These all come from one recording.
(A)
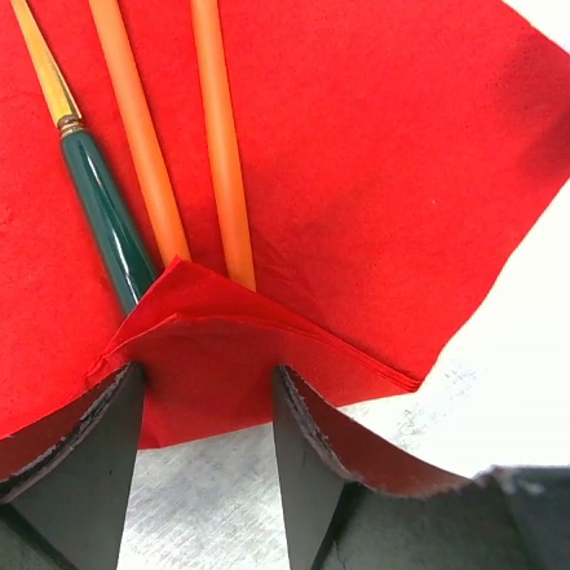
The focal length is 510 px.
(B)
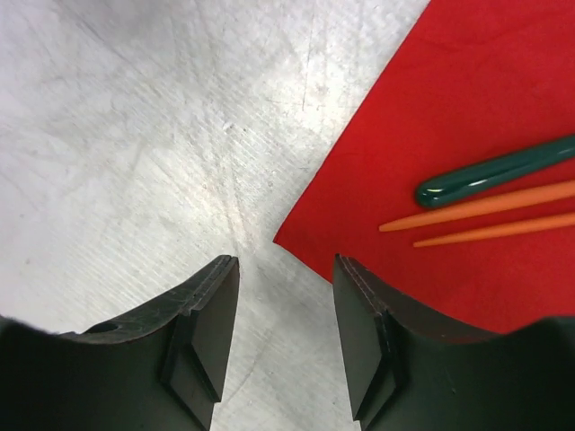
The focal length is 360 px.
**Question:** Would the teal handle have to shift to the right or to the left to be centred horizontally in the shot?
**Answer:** left

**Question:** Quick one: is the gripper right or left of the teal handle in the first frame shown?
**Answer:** right

